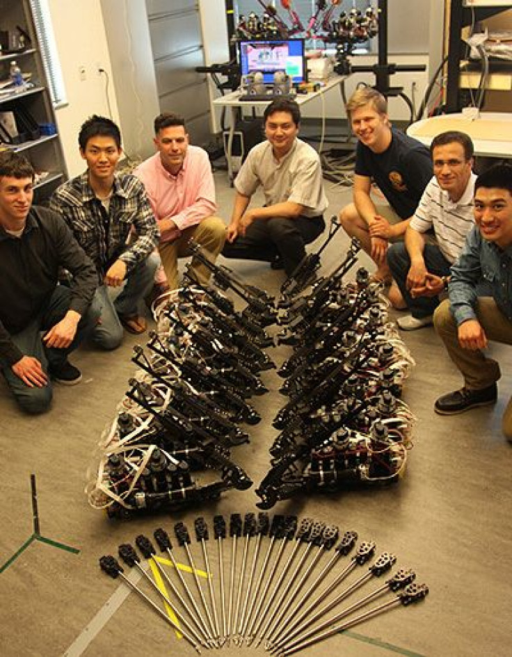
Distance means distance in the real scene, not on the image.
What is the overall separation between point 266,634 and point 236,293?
1.71 m

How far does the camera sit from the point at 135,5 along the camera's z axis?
17.4 ft

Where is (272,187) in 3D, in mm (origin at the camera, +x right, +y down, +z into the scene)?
(85, -733, 3695)

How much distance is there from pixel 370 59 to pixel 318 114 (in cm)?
66

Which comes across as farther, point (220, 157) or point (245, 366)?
point (220, 157)

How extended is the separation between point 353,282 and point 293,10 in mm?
3897

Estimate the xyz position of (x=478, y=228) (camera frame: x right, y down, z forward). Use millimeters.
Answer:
(754, -340, 2414)

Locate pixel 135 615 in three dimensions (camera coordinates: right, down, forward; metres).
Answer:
(-0.33, 0.78, 1.94)

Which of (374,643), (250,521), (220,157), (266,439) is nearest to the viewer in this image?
(374,643)

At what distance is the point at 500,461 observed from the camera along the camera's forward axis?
238cm

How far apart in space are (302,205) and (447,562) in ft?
6.64

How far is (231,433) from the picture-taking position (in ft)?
7.76

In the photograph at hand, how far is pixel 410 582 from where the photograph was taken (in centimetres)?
196

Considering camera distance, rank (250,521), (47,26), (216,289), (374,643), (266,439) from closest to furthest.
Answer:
1. (374,643)
2. (250,521)
3. (266,439)
4. (216,289)
5. (47,26)

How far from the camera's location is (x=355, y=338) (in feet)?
9.01

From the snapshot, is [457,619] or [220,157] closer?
[457,619]

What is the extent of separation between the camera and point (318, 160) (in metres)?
3.53

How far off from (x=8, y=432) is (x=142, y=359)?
2.11 ft

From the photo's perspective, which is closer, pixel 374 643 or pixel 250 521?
pixel 374 643

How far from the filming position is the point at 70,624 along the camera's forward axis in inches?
75.4

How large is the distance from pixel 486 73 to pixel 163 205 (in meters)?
2.07

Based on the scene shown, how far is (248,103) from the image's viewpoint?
15.9 ft

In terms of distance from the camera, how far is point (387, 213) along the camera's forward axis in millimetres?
3516
